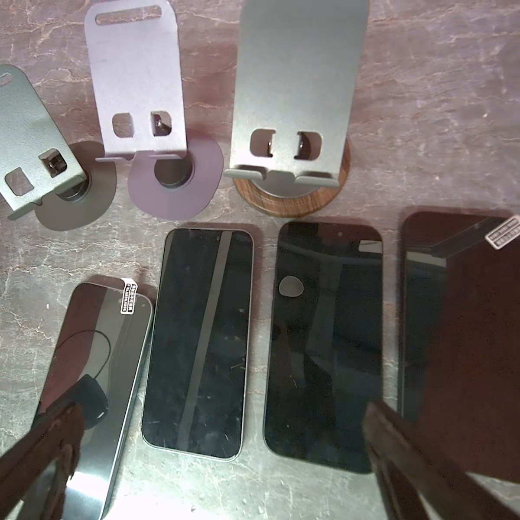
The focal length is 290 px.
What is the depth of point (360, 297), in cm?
19.9
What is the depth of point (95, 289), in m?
0.23
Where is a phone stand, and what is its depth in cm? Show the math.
Pixel: (301, 40)
Opposite edges: (234, 99), (350, 110)
Span in the image = √((350 - 234)² + (110 - 99)²) = 117 px
Actual span ≈ 6.7 cm
Depth = focal length · actual span / span in the image = 290 · 6.7 / 117 = 16.6 cm
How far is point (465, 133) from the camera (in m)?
0.22
